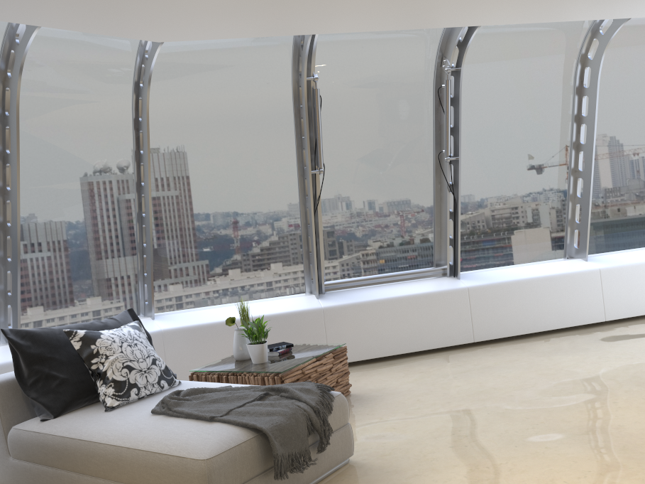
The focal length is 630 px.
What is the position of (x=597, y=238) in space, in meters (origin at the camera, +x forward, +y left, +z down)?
(7.32, -3.21, -0.04)

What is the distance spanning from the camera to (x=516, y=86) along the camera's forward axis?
6.58m

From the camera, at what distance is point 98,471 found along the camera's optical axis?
3284 mm

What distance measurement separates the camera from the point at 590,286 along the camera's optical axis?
678 centimetres

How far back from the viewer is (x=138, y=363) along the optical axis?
4.00 m

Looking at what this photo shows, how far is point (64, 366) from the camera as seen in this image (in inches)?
154

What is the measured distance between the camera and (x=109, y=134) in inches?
223

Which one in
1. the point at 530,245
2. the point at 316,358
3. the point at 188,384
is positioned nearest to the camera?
the point at 188,384

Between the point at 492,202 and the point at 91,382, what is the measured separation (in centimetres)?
461

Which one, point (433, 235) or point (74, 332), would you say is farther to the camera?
point (433, 235)

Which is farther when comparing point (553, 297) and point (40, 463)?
point (553, 297)

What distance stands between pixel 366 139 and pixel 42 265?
327 centimetres

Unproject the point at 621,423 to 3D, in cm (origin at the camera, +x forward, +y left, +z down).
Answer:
(384, -182, 110)

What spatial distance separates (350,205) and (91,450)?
3.84 meters

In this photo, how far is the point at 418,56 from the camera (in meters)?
6.17

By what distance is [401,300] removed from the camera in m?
6.35

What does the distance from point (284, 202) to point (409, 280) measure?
62.5 inches

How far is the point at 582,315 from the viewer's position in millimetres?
6753

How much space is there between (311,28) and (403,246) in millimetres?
2806

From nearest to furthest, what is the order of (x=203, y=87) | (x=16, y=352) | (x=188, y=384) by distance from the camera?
(x=16, y=352)
(x=188, y=384)
(x=203, y=87)

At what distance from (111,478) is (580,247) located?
5.65 meters

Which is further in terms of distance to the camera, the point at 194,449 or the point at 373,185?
the point at 373,185

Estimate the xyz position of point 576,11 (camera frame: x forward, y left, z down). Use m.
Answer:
(5.08, -2.06, -1.87)
